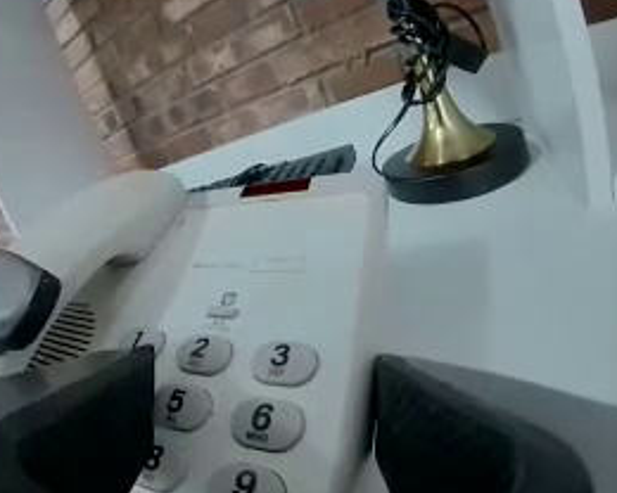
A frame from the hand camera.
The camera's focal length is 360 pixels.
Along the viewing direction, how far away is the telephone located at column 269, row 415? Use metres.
Its depth is about 0.106 metres.

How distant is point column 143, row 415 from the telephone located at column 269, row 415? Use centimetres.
roughly 3.8 centimetres

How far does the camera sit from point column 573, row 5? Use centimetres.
Maybe 14.1 centimetres.

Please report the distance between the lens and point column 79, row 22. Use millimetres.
Around 576 millimetres.

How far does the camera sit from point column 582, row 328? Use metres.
Depth: 0.146 metres.

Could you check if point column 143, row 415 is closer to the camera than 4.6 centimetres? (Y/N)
N

